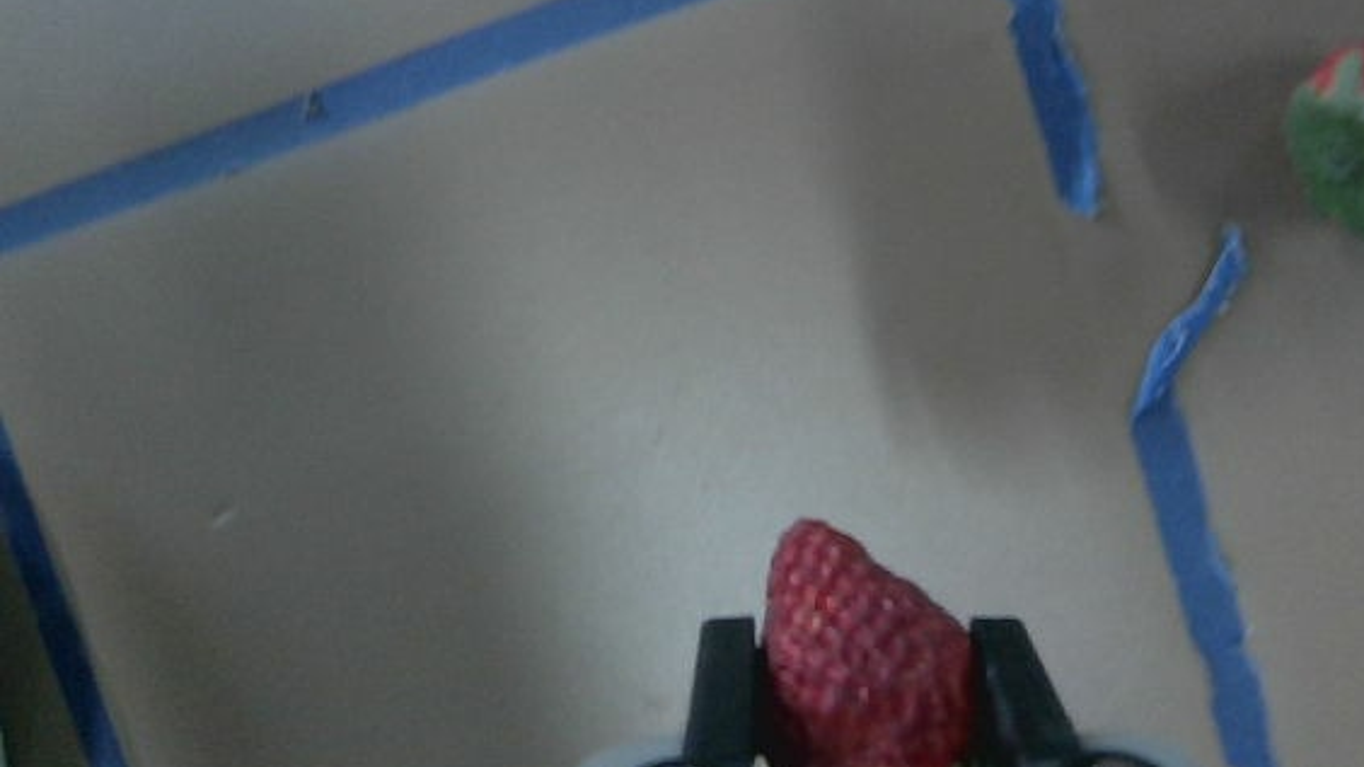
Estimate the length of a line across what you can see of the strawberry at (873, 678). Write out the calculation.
True span ~ 2.6 cm
Endpoints: (768, 687), (971, 671)
Span in pixels = sqrt((971 - 768)**2 + (687 - 671)**2) = 204 px
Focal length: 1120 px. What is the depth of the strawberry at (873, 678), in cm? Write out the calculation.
Distance from the camera = focal length * true span / span in pixels = 1120 * 2.6 / 204 = 14.3 cm
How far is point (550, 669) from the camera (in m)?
0.228
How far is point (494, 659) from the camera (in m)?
0.230
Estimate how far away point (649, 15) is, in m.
0.210
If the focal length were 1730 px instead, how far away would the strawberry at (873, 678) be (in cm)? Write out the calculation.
Distance from the camera = focal length * true span / span in pixels = 1730 * 2.6 / 204 = 22.0 cm
